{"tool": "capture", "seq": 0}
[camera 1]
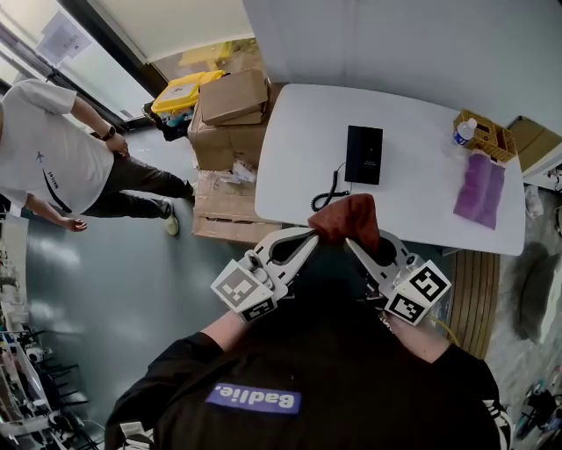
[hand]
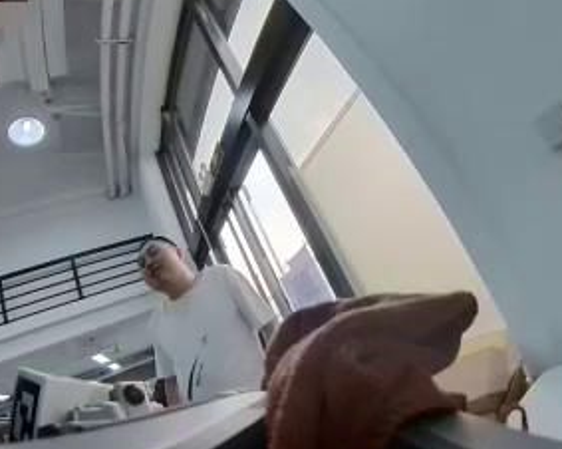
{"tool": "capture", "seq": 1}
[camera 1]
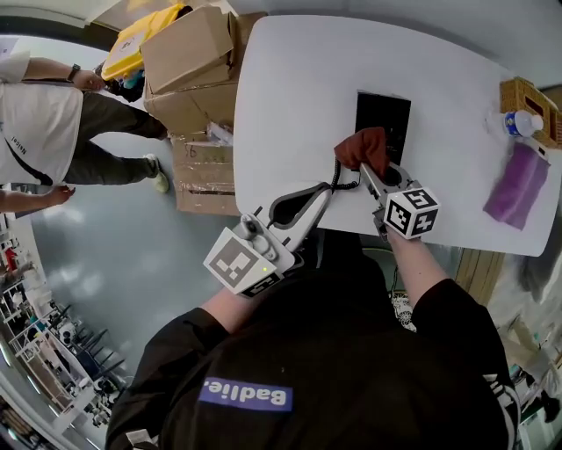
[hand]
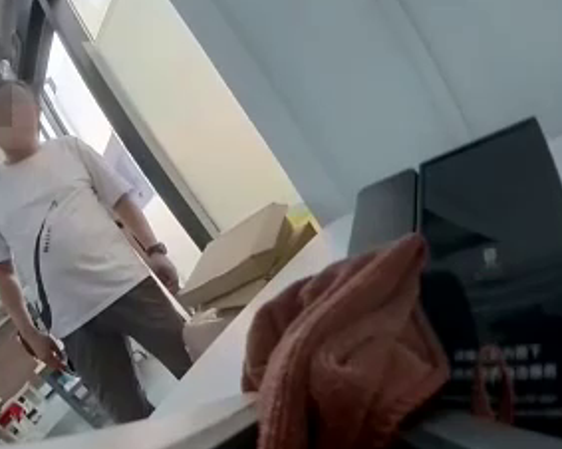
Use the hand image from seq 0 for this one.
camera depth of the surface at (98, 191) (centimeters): 435
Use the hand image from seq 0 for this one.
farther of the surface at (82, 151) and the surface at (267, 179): surface at (82, 151)
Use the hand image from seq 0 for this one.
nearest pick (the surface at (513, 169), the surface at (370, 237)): surface at (513, 169)
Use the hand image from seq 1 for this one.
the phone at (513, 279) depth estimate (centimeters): 9
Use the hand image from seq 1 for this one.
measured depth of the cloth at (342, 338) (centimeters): 8
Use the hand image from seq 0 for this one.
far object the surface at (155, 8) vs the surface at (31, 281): surface at (31, 281)
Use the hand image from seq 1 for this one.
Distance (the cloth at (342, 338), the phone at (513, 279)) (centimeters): 7
